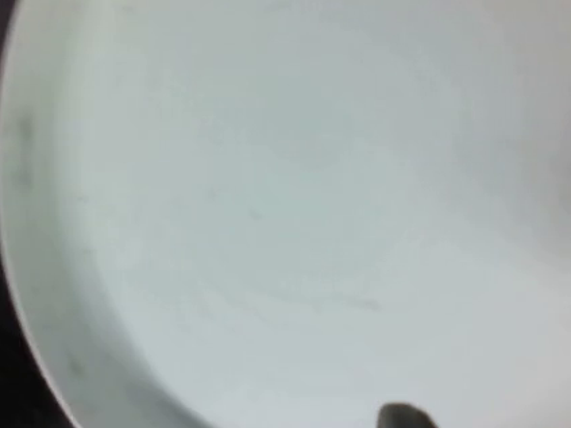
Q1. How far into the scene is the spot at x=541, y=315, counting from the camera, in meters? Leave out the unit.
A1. 0.184

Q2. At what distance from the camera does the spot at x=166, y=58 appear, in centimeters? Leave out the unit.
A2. 24.3

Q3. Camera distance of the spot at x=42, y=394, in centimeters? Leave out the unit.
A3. 26.3

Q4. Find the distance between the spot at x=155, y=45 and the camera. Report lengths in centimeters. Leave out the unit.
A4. 24.5

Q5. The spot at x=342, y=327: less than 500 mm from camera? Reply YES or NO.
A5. YES

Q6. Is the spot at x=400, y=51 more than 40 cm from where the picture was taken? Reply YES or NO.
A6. NO

